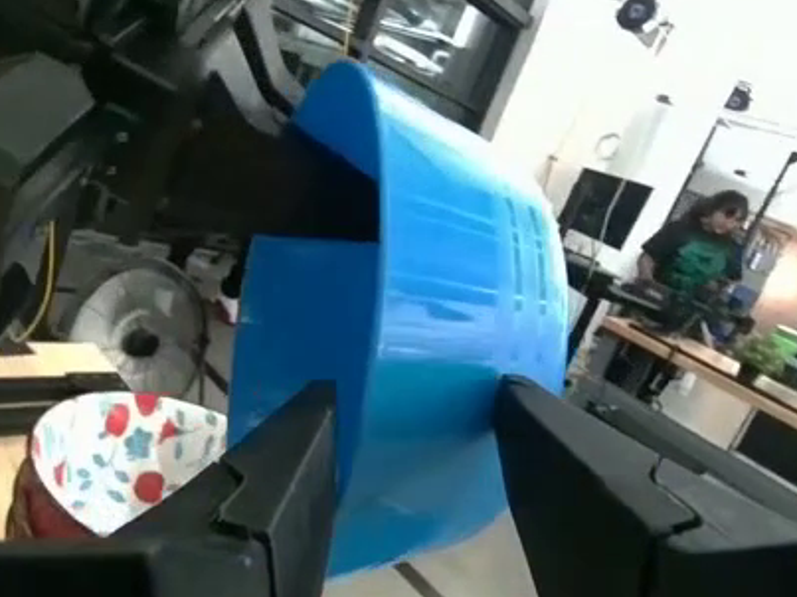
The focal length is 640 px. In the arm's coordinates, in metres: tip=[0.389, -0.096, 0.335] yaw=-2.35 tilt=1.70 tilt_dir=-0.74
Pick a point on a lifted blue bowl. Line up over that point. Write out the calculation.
Lifted blue bowl: pixel (412, 335)
Spot straight below the gripper: (427, 405)
Gap right in the image ≈ -0.007 m
Gap up in the image ≈ -0.003 m
Image right, in the arm's axes = (cos(yaw), sin(yaw)) = (cos(-2.35), sin(-2.35)) = (-0.703, -0.711)
Image up, in the arm's axes = (-sin(yaw), cos(yaw)) = (0.711, -0.703)
Move = gap right × image right + gap up × image up = -0.007 × (-0.703, -0.711) + (-0.003) × (0.711, -0.703) = (0.003, 0.007) m
Goal = tip + move = (0.389, -0.096) + (0.003, 0.007) = (0.392, -0.089) m
Length of the move = √(0.003² + 0.007²) = 0.008 m
Lined up already (within 0.02 m)? 0.008 < 0.02, so yes
